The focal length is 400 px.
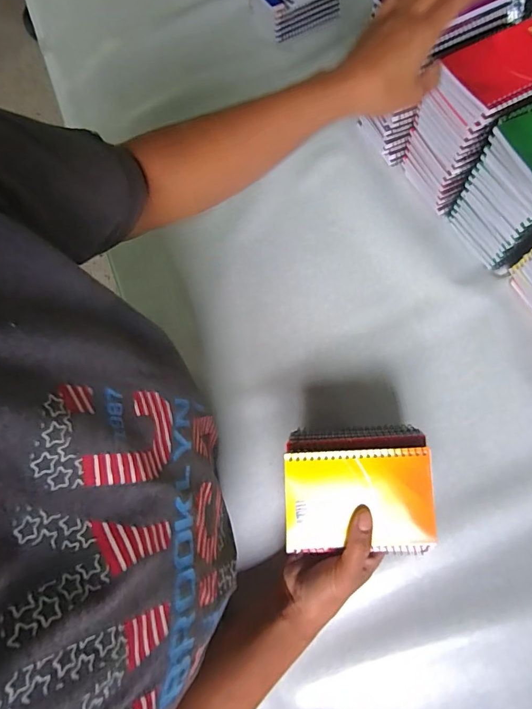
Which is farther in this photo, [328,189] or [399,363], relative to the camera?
[328,189]

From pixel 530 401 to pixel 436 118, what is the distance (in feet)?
1.116

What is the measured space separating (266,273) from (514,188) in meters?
0.299

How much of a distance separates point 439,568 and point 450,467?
9.5 cm

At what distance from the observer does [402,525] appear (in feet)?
1.215

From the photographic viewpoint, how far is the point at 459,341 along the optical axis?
0.459 meters

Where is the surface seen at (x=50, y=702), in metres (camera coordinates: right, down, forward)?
(-0.084, 0.136, 0.198)

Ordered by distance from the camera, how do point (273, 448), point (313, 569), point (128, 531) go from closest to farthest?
point (128, 531) → point (313, 569) → point (273, 448)

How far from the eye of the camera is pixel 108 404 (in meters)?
0.244

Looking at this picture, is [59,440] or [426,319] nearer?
[59,440]

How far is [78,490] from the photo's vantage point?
224 mm

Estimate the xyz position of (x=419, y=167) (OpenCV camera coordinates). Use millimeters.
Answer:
(210, -256, 488)

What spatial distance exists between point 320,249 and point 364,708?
1.517 ft

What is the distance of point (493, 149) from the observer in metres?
0.361

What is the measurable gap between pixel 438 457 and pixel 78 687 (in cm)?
35.6

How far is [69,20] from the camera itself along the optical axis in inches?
25.39

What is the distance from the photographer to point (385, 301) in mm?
484

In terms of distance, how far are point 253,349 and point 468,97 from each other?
1.156 feet

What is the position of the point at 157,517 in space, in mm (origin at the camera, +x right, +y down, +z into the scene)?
(-60, 90, 259)

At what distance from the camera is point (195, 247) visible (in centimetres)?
50.5

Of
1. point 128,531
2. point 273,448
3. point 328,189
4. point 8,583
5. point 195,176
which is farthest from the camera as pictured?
point 328,189

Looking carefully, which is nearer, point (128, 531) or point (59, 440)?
point (59, 440)

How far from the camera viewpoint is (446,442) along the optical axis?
0.442 metres
